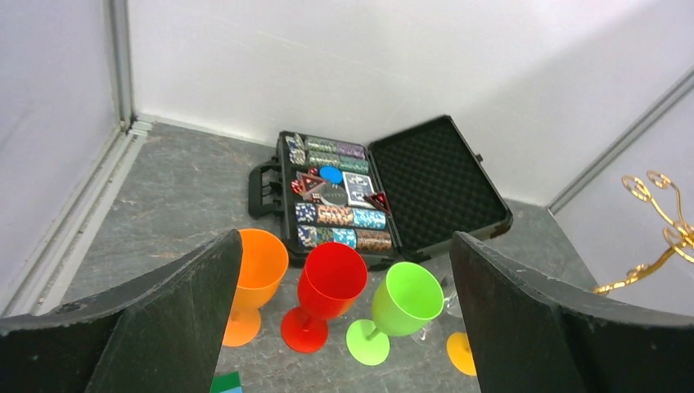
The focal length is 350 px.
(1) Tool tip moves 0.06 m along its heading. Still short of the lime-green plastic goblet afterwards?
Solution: yes
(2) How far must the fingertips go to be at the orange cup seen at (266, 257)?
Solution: The orange cup is 0.323 m away.
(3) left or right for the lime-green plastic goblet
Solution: From what I can see, right.
